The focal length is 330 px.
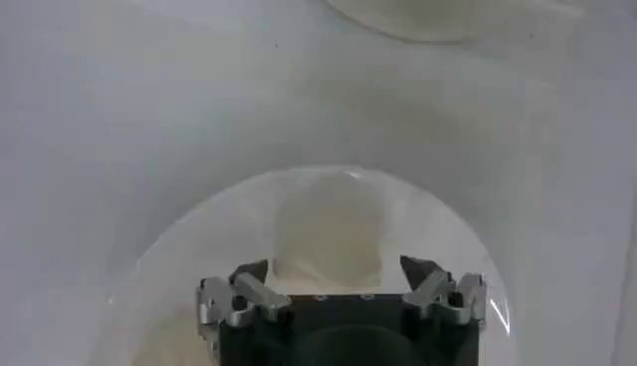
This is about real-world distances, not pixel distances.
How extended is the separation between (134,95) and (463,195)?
260mm

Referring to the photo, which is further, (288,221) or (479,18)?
(479,18)

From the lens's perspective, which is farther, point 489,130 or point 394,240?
point 489,130

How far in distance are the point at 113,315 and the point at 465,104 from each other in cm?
30.1

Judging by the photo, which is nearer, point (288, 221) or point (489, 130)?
point (288, 221)

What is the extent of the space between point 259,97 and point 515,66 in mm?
223

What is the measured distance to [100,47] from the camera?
0.21 metres

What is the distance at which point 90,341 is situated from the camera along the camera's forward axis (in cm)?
21.3

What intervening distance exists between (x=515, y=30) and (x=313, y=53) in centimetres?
18.4

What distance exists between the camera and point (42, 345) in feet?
0.68

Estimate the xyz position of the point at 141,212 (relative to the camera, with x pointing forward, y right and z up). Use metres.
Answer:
(0.220, -0.122, -0.017)

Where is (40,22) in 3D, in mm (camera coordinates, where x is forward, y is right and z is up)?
(208, -182, 107)

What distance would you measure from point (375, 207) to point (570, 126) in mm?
208

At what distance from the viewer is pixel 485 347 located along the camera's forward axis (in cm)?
26.3

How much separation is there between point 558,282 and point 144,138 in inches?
14.28

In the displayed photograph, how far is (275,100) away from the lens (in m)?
0.24

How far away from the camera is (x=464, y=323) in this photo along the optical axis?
12.0 centimetres

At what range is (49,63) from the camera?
209 mm

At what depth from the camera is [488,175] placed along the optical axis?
0.901ft

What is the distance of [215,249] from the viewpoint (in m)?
0.22

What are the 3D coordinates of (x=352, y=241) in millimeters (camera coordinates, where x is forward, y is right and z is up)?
(240, 24, -39)
